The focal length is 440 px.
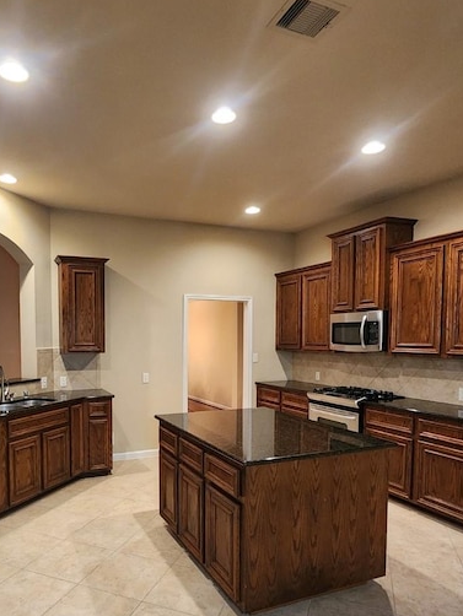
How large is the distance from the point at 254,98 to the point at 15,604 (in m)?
3.28

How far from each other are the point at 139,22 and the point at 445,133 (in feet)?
7.80

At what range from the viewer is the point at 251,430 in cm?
290

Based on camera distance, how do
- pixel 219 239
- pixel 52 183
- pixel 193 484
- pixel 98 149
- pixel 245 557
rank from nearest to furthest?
pixel 245 557 → pixel 193 484 → pixel 98 149 → pixel 52 183 → pixel 219 239

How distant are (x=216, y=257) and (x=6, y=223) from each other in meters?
2.67

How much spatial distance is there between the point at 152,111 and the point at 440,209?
2.95 metres

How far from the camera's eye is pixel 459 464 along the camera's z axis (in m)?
3.53

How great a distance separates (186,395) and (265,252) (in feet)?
7.52

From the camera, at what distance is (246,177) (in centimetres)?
431

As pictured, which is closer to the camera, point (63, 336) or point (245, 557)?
point (245, 557)

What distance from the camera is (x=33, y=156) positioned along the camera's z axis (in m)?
3.60

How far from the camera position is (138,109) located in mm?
2967

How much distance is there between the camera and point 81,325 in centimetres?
481

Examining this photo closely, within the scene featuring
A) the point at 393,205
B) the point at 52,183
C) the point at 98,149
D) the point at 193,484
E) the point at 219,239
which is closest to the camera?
the point at 193,484

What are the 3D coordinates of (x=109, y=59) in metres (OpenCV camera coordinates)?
(-0.65, -1.25, 2.44)

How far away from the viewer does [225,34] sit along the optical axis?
7.59 ft

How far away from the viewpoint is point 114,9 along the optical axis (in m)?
2.09

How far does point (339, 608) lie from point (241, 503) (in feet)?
2.85

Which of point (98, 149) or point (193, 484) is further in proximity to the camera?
point (98, 149)

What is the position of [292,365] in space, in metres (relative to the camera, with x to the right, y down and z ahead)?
(0.85, 0.88, 6.51)

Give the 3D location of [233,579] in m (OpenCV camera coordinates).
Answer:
(0.01, 1.49, 2.24)

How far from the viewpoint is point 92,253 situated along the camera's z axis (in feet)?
17.1

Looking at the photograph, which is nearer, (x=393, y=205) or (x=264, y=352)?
(x=393, y=205)
